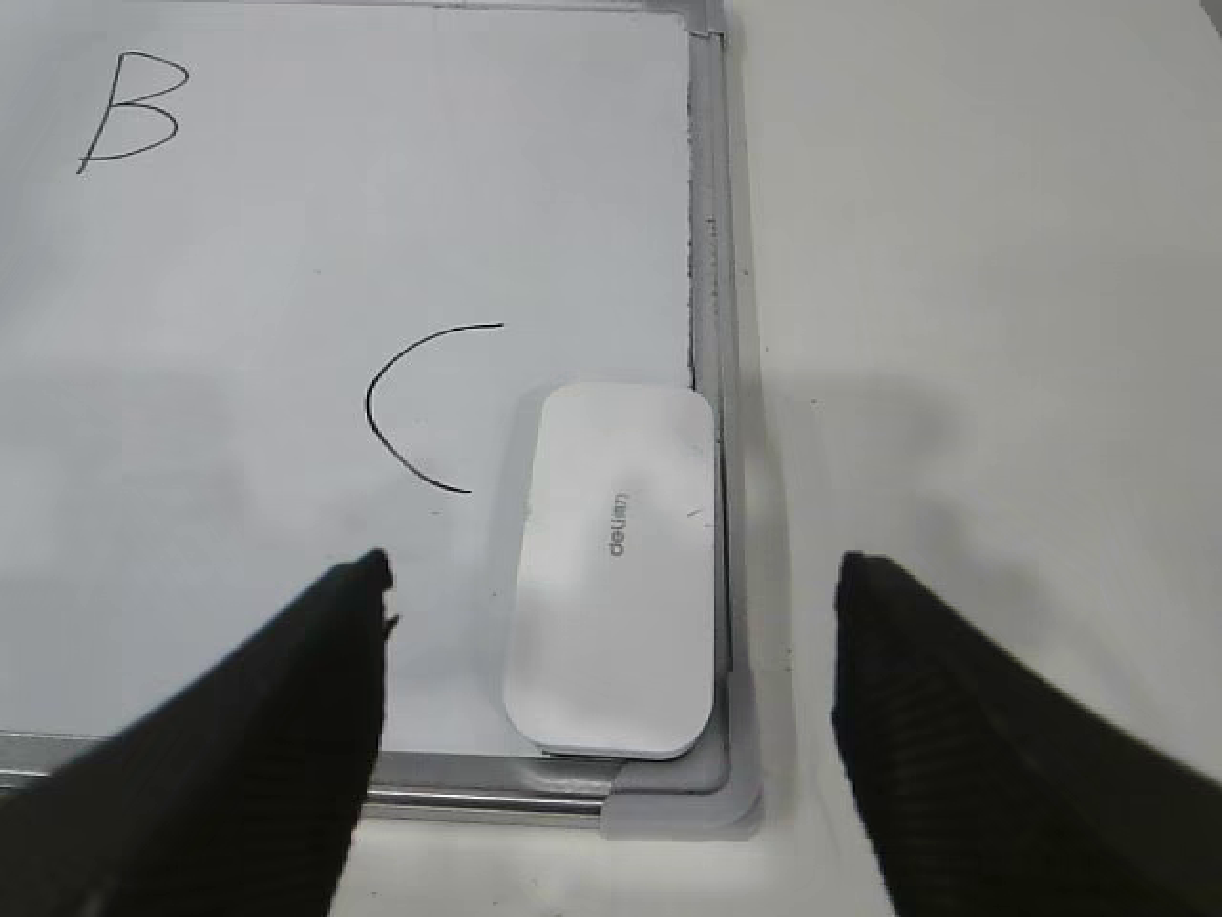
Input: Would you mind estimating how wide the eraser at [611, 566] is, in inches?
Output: about 2.4 inches
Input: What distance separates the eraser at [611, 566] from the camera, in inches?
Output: about 11.3 inches
